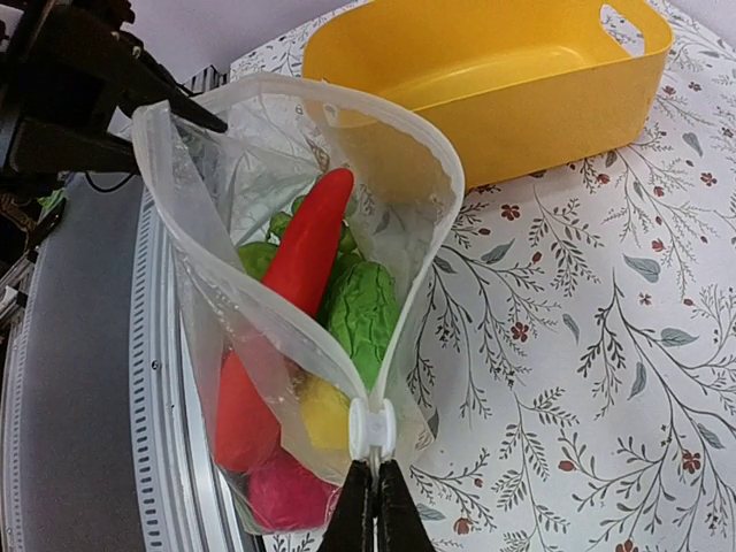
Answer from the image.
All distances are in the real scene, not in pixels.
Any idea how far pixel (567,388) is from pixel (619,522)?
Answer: about 10.4 centimetres
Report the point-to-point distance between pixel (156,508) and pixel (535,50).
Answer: about 63.9 centimetres
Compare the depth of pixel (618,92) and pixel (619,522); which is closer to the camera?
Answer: pixel (619,522)
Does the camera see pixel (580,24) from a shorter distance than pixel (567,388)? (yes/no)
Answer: no
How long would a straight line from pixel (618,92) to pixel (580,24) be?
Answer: about 17.7 centimetres
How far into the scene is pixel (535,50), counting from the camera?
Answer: about 38.0 centimetres
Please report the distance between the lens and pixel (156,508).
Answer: about 29.4 centimetres
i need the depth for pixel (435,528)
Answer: about 22.5 centimetres
